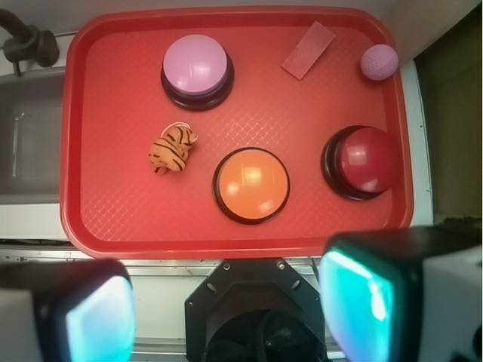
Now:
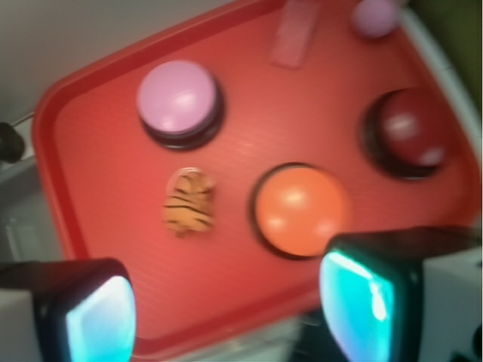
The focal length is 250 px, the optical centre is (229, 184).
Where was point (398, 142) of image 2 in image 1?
[350, 166]
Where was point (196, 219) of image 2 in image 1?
[174, 161]
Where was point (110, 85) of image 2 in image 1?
[147, 34]
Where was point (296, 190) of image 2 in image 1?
[256, 170]
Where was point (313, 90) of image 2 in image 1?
[304, 102]
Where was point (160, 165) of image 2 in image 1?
[162, 113]
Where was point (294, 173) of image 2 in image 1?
[260, 157]
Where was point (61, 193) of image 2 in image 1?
[76, 105]
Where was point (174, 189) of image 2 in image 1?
[167, 134]
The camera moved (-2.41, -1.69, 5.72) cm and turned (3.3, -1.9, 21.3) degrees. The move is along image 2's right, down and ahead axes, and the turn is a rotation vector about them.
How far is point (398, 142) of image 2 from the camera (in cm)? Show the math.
In image 1: (350, 166)
Lens distortion: too large to triangulate
Estimated depth ~ 21.4 cm
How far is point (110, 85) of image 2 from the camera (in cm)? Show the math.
In image 1: (147, 34)
Lens distortion: too large to triangulate
Estimated depth ~ 27.0 cm
